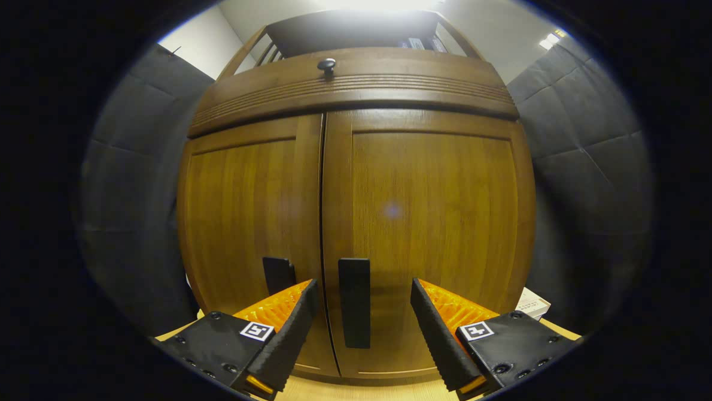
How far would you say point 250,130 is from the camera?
0.221m

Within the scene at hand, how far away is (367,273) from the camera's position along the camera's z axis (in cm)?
17.5

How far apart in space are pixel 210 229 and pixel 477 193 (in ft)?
1.172

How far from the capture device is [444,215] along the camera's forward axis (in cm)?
18.9

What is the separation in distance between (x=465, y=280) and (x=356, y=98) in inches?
11.09

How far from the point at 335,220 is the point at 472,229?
0.153 metres

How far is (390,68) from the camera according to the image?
20.7 cm

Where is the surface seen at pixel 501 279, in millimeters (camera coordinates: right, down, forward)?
(186, 116, 175)

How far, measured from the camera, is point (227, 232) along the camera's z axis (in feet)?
0.714

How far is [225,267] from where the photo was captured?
0.216 m

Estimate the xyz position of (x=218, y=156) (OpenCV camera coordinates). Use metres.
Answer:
(-0.206, -0.073, 0.225)

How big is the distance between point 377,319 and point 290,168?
9.03 inches

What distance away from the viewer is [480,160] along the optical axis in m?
0.186

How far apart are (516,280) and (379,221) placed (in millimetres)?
219

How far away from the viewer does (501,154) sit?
0.182 metres

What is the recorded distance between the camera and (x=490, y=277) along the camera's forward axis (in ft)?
0.583

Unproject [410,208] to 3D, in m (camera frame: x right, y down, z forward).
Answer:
(0.057, 0.010, 0.194)

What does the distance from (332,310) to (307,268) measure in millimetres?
68
